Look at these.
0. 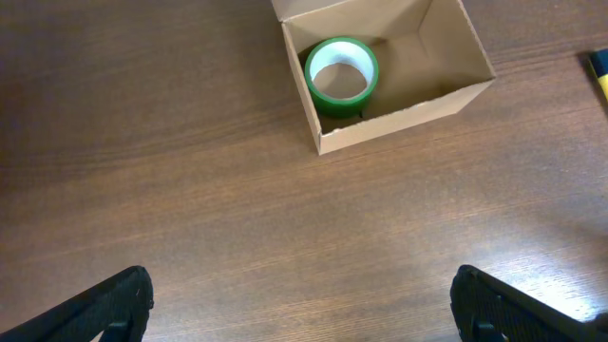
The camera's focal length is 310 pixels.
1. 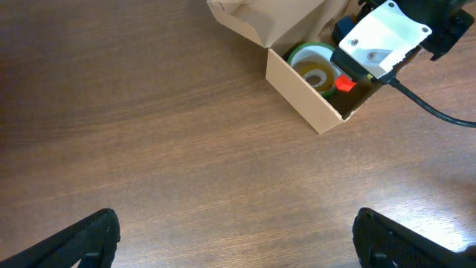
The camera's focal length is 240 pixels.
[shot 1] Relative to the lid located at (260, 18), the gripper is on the left.
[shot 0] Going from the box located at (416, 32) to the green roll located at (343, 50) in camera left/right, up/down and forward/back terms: 4.3 inches to the left, 1.7 inches down and 1.8 inches back.
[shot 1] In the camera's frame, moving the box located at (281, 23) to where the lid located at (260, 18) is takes 1.1 inches to the left, 0.4 inches up and 0.4 inches forward.
